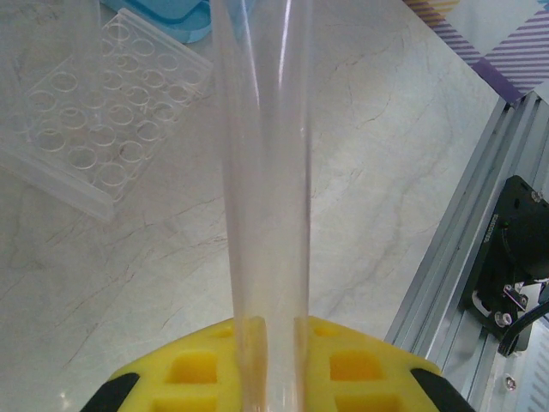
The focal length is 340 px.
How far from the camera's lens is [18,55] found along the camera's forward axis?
0.232 metres

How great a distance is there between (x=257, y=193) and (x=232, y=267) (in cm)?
5.4

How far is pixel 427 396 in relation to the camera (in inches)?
2.14

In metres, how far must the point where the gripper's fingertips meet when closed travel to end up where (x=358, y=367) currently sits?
0.029

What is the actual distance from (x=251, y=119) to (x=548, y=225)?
27.6cm

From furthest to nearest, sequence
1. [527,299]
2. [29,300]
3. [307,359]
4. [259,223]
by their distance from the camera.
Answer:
[527,299] > [259,223] > [29,300] > [307,359]

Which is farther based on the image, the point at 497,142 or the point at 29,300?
the point at 497,142

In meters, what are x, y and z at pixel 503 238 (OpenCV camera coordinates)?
(0.232, 0.031, 0.331)

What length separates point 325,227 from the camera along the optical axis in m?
0.275

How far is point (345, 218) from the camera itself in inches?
11.24

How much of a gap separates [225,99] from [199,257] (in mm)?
127

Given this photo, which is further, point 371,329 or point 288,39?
point 288,39

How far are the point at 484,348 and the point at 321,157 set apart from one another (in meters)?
0.218

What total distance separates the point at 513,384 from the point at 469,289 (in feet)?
0.272

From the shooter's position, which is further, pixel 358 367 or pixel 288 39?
pixel 288 39

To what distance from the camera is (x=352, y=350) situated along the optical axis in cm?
6.9

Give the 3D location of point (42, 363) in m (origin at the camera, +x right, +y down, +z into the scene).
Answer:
(-0.119, 0.082, 0.175)

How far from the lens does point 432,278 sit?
0.977 ft

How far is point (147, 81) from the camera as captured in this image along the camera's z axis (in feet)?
0.740

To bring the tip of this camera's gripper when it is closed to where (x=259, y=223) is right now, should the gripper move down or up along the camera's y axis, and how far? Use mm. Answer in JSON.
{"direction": "up", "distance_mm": 24}

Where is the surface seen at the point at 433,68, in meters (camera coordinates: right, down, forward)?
(0.213, -0.180, 0.433)

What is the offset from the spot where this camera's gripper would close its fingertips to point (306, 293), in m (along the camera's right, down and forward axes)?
(0.026, 0.027, 0.153)

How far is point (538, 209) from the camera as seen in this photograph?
0.377 metres

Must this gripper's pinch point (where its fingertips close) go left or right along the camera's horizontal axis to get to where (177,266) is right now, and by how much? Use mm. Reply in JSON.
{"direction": "left", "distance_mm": 61}

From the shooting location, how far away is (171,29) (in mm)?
285

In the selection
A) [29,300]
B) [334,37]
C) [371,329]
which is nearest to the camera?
[29,300]

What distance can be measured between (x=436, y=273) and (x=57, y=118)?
31.5 cm
